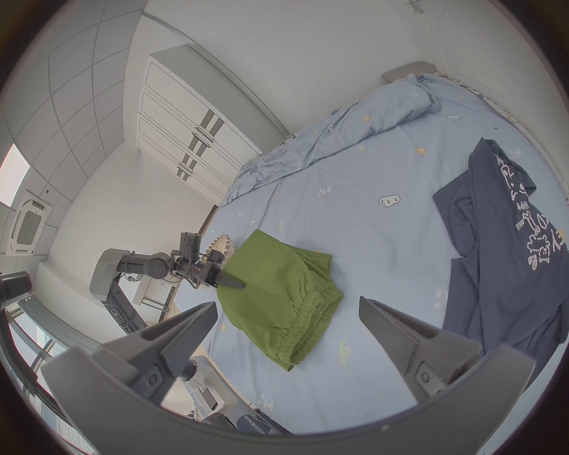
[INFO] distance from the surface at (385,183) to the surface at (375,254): 20.5 cm.
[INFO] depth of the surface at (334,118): 64.0 cm.
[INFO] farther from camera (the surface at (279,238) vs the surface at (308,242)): The surface at (279,238).
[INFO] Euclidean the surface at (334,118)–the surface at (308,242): 63.7 cm.
